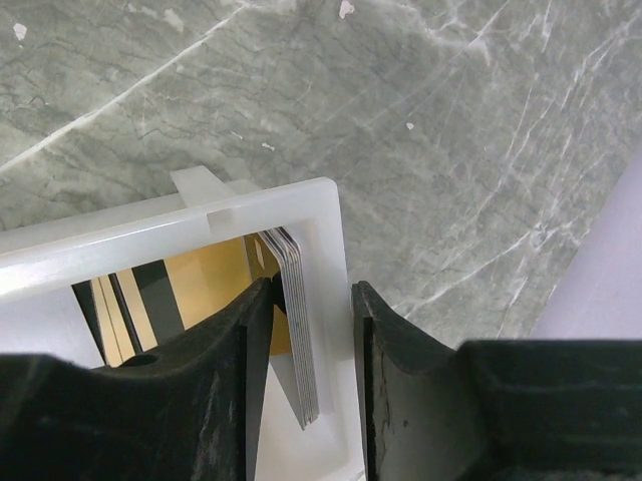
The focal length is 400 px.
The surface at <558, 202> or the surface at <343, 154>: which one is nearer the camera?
The surface at <343, 154>.
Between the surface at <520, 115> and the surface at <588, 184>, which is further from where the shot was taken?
The surface at <588, 184>.
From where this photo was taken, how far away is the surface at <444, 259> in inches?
11.6 inches.
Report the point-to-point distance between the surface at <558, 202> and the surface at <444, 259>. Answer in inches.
5.7 inches.
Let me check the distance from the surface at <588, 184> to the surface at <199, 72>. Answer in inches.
14.4 inches.
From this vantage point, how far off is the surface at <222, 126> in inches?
7.3 inches.
